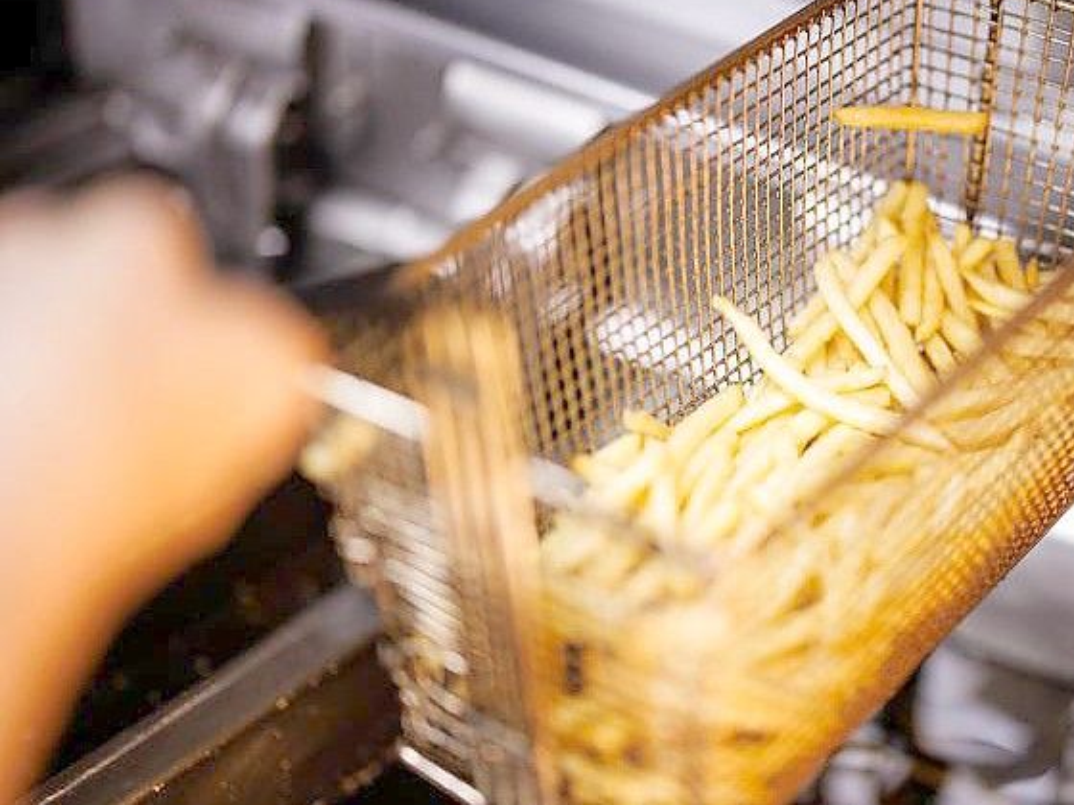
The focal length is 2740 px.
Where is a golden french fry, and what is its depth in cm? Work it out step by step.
Pixel: (808, 386)
Edge pixels: (714, 309), (942, 447)
Size in the image = sqrt((942 - 714)**2 + (447 - 309)**2) = 267 px
Physical size ~ 9.2 cm
Distance = focal length * physical size / size in the image = 2740 * 9.2 / 267 = 94.4 cm
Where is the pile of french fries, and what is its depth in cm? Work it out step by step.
Pixel: (816, 386)
Edge pixels: (562, 570), (1011, 244)
Size in the image = sqrt((1011 - 562)**2 + (570 - 244)**2) = 555 px
Physical size ~ 19.3 cm
Distance = focal length * physical size / size in the image = 2740 * 19.3 / 555 = 95.3 cm
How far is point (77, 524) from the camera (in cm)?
118.3
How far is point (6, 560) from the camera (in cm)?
115.9
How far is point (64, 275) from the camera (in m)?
1.35
